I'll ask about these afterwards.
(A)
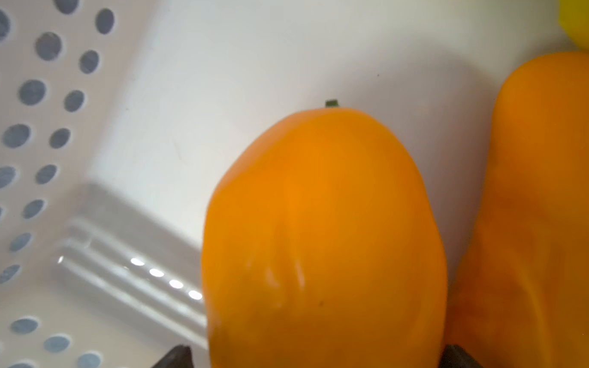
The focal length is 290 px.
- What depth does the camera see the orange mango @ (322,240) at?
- about 0.070 m
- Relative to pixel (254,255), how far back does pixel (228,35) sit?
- about 0.052 m
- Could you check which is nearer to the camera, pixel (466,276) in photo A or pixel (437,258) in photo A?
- pixel (437,258) in photo A
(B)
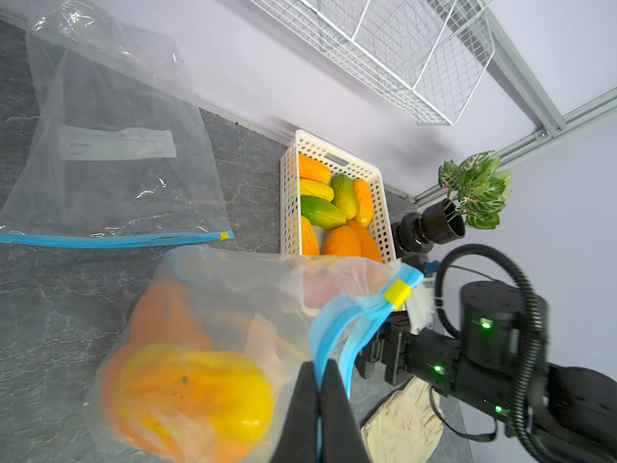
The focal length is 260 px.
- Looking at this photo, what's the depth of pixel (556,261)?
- about 0.608 m
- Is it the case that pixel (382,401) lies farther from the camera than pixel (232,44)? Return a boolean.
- true
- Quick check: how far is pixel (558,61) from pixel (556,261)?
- about 0.407 m
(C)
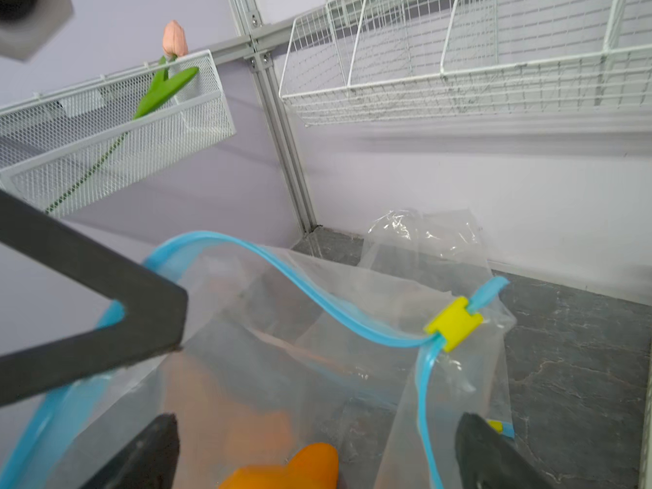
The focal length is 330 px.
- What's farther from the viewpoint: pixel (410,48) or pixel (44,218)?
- pixel (410,48)
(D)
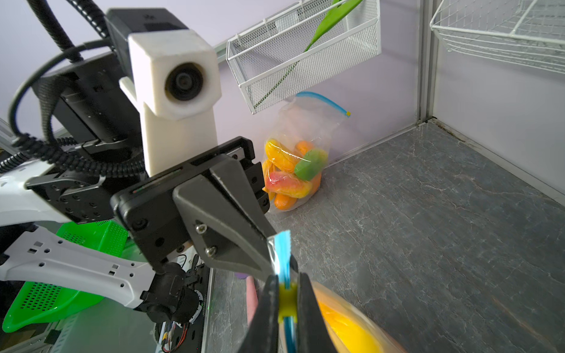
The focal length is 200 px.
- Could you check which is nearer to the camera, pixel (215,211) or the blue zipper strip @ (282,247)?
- the blue zipper strip @ (282,247)
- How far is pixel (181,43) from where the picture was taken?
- about 0.086 m
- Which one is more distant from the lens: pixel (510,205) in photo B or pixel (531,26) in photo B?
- pixel (510,205) in photo B
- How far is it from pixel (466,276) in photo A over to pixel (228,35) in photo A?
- about 0.132 m
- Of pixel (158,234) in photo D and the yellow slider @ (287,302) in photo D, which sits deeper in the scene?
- pixel (158,234) in photo D
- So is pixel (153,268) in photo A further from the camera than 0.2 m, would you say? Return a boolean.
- false
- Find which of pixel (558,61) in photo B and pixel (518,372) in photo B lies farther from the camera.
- pixel (558,61) in photo B
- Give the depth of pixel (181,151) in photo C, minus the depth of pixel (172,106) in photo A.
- 0.283 m
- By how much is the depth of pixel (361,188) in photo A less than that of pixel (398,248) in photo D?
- 0.330 m
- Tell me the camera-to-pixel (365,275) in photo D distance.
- about 0.394 m
